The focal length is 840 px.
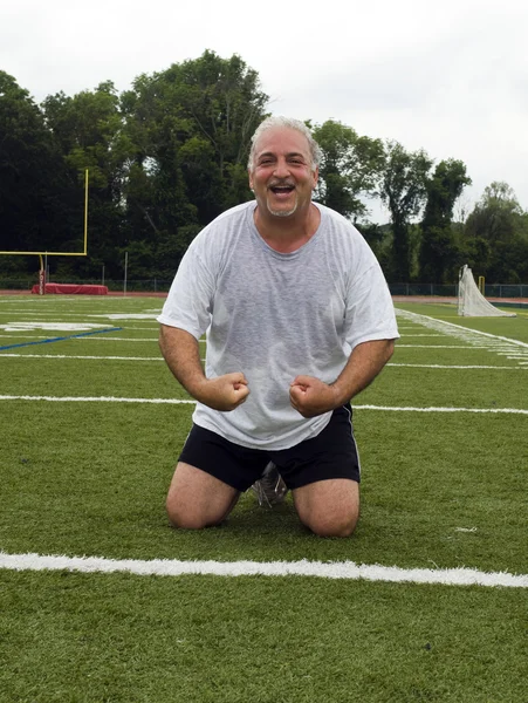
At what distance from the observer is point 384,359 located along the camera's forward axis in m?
3.03

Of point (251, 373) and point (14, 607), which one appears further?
point (251, 373)

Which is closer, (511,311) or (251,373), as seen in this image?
(251,373)

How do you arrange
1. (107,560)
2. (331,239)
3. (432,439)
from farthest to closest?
1. (432,439)
2. (331,239)
3. (107,560)

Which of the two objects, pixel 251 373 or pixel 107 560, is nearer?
pixel 107 560

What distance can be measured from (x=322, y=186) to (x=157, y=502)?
64.6 m

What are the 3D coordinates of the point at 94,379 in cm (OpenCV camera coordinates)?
(-146, 24, 723)

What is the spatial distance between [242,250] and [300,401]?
73cm

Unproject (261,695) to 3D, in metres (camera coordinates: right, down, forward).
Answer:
(-0.01, 0.75, 1.83)

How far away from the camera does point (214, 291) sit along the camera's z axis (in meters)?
3.20

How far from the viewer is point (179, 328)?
302 centimetres

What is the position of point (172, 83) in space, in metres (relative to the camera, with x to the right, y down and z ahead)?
(-7.98, -23.37, 73.44)

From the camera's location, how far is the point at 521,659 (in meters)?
2.04

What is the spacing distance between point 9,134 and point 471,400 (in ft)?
173

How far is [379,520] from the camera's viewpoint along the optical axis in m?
3.25

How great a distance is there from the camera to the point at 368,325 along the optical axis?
3.04m

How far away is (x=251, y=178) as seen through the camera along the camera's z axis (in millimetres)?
3182

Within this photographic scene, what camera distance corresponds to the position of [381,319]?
9.98 ft

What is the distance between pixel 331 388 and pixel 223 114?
2543 inches

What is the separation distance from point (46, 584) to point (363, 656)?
986 mm

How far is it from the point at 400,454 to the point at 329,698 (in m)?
2.71

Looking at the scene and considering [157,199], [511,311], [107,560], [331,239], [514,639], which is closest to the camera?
[514,639]

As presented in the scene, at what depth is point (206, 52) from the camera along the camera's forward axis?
7062 cm
